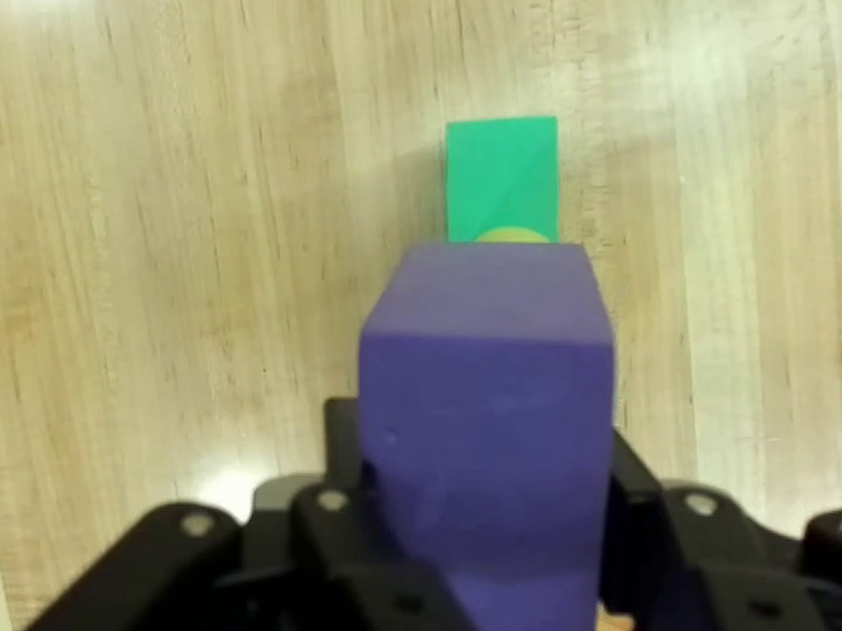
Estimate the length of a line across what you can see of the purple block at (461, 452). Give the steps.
Physical size: about 3.7 cm
Opposite edges: (363, 452), (610, 452)
Size in the image = 610 - 363 = 247 px
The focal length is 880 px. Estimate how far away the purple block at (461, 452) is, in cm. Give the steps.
Distance from the camera = focal length * physical size / size in the image = 880 * 3.7 / 247 = 13.2 cm
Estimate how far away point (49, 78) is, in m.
0.410
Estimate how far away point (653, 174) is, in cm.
35.9
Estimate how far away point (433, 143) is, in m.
0.376
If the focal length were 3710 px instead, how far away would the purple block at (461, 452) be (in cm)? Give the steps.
Distance from the camera = focal length * physical size / size in the image = 3710 * 3.7 / 247 = 55.6 cm
